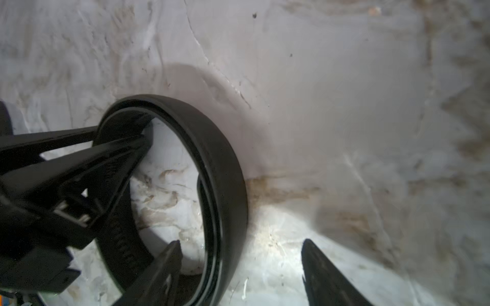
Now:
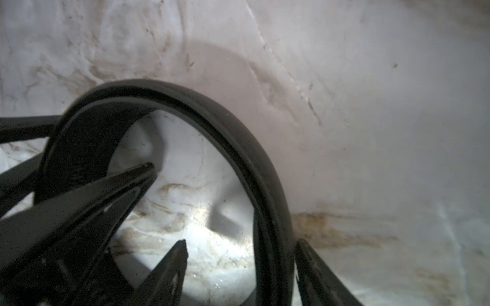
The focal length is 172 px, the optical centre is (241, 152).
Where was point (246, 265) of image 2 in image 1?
hidden
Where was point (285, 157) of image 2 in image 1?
[232, 137]
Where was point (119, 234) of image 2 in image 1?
[139, 213]
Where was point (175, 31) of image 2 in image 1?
[158, 65]
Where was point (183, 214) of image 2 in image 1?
[175, 192]
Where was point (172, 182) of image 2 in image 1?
[166, 169]
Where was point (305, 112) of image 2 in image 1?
[240, 102]
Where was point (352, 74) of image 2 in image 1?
[264, 68]
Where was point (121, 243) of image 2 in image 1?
[141, 220]
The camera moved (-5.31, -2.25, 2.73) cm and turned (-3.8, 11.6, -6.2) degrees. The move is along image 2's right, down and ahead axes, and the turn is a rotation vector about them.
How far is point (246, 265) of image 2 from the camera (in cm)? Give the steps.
In image 1: hidden, so can't triangulate
Estimated depth ~ 10.6 cm
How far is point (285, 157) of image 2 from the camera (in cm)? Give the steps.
In image 1: (232, 137)
Lens distortion: small
Without the rotation = (232, 137) rotated by (3.8, -11.6, 6.2) degrees = (198, 122)
Shift in x = 198 - 285 = -87 px
Pixels from centre = 198 - 241 = -43 px
Depth = (focal length * move right - pixels from centre * move ahead) / shift = (172 * (-5.31) - (-43) * 2.73) / (-87) = (-913.32 - (-117.39)) / (-87) = -795.93 / (-87) = 9.1 cm
